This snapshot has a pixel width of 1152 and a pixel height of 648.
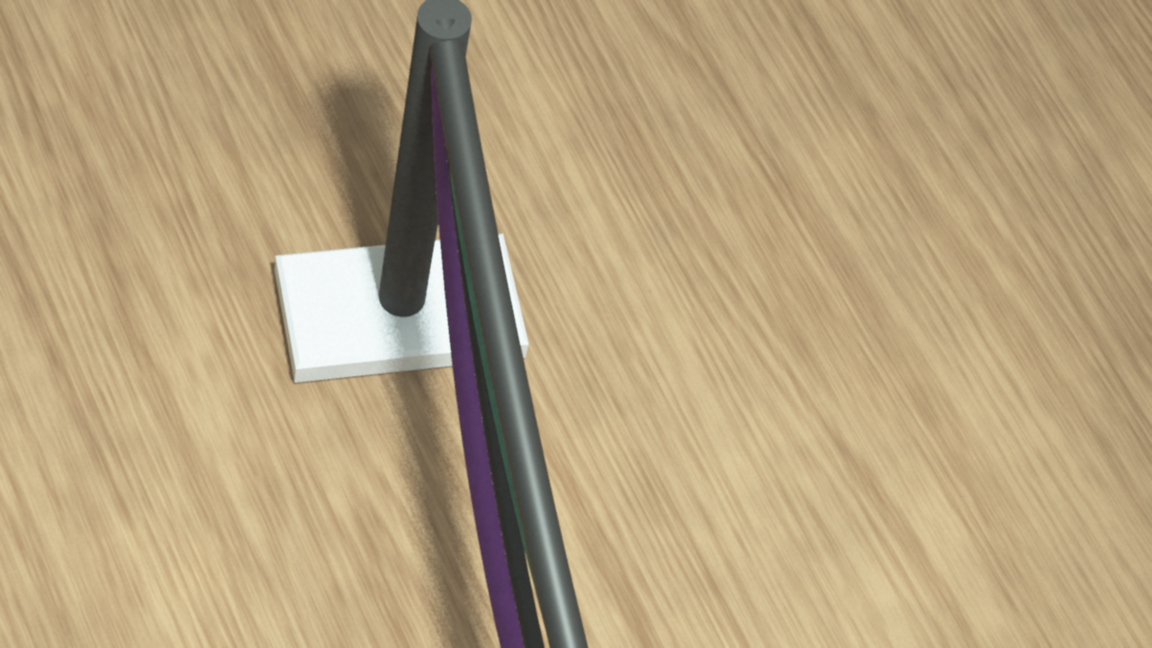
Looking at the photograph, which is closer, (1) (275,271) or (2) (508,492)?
(2) (508,492)

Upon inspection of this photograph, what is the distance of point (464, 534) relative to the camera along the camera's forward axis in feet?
3.630

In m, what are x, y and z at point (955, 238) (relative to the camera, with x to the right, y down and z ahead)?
(0.171, -0.039, 1.221)

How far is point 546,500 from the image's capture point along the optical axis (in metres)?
0.912

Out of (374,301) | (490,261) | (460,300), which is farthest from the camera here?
(374,301)

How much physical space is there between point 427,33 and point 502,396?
0.470 feet

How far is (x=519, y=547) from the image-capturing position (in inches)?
37.80

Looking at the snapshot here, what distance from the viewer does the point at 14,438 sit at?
1102 millimetres

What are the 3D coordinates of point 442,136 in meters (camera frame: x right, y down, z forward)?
(-0.050, -0.070, 1.005)

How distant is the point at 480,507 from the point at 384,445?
0.128 m

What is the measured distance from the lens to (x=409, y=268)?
3.641 feet

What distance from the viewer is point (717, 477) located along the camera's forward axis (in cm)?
113.7

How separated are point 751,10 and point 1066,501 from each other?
0.934 ft

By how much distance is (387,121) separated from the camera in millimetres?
1213

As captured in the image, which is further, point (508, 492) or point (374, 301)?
point (374, 301)

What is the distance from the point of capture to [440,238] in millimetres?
1017

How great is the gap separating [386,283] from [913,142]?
27.2cm

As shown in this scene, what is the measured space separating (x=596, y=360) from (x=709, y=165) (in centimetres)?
12.0

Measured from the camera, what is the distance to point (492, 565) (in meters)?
0.995

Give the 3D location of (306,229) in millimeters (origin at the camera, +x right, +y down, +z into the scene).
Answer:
(-117, -41, 1176)

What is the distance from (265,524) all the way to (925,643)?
27.4 cm

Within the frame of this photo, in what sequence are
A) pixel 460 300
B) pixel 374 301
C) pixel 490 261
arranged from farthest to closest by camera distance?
pixel 374 301 > pixel 460 300 > pixel 490 261
